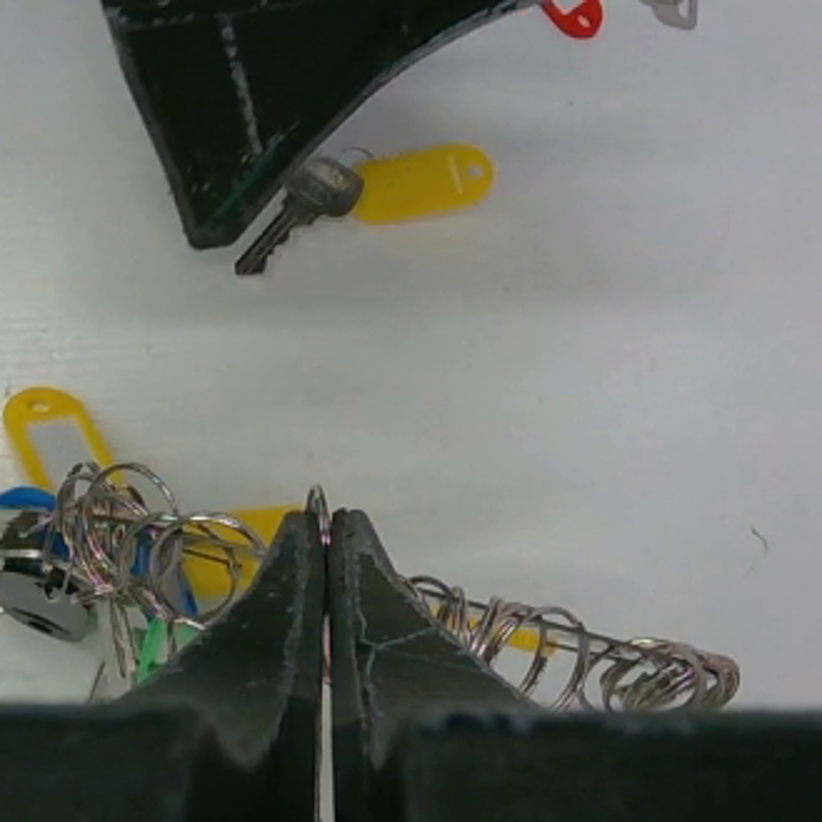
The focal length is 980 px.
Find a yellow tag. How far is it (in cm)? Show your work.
Location: (438, 178)
Opposite edges: (415, 150), (428, 216)
Size in pixels = √((428 − 415)² + (216 − 150)²) = 67 px
Real size ≈ 2.3 cm
Distance from the camera = focal length × real size / size in pixels = 980 × 2.3 / 67 = 33.6 cm
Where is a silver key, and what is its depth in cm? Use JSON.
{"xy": [323, 191], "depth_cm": 30.6}
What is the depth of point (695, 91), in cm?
37.3
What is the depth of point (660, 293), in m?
0.341
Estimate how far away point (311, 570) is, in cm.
11.5
